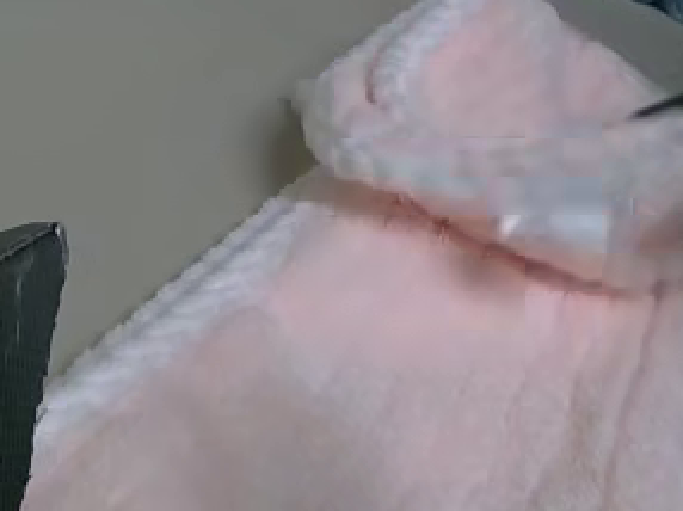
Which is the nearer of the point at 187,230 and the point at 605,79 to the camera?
the point at 187,230

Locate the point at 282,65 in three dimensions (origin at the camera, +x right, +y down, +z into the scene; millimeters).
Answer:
(-18, -60, 294)

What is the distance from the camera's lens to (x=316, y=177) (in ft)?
0.810

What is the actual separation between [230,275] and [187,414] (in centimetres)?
4.1

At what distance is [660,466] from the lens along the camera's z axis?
8.25 inches

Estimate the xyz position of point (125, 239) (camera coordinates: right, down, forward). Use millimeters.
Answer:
(-49, -4, 210)

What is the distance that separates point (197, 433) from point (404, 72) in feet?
0.405

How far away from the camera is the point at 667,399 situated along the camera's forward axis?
0.226 meters

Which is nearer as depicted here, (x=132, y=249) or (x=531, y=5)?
(x=132, y=249)

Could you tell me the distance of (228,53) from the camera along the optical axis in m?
0.288

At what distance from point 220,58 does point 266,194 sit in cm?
6.7

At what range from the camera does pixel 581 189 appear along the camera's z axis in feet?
0.777

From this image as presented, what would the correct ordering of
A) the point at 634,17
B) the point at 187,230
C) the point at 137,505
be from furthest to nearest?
the point at 634,17
the point at 187,230
the point at 137,505

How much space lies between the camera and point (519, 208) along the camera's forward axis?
0.760 ft

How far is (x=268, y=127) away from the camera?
26.5 cm

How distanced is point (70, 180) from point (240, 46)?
0.308ft

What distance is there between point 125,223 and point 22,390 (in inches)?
5.06

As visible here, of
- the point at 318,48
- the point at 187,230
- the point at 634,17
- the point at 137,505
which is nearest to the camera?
the point at 137,505

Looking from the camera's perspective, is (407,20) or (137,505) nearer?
(137,505)

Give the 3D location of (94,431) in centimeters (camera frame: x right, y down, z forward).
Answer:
(-4.4, 3.1, 16.8)

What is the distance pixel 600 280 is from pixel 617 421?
0.043 m

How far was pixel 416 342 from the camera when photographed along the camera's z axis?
8.42 inches

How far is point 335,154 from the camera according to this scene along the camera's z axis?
0.234 metres
